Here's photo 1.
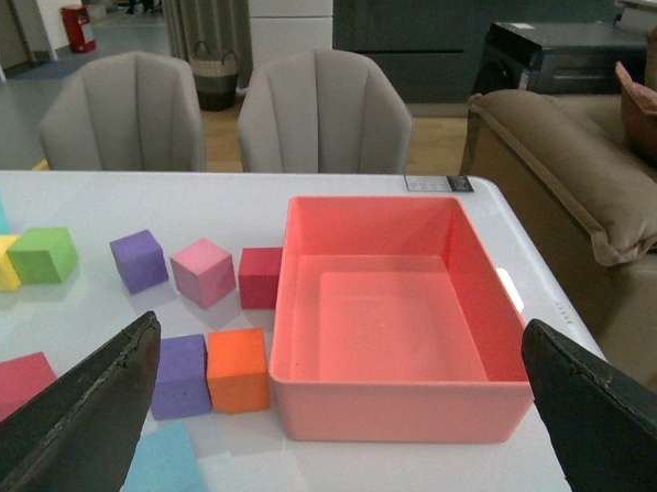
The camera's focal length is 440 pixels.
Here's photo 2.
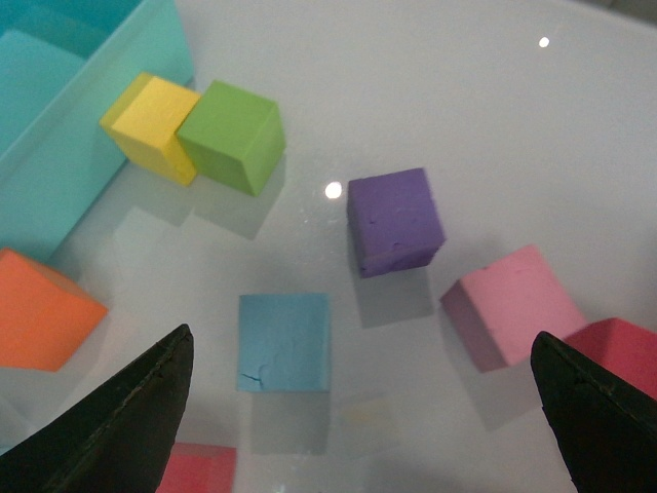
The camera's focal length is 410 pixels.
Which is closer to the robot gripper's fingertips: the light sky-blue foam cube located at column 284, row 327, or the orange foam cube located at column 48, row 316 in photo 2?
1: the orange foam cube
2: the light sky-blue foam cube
2
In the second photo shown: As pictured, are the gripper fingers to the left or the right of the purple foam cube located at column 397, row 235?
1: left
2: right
1
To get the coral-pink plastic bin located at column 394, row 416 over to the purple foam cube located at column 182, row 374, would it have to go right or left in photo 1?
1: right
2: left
2
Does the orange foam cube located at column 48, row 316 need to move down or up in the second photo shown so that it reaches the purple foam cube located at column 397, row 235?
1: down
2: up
2
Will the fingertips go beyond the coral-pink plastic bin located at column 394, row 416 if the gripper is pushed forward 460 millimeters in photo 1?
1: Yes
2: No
1
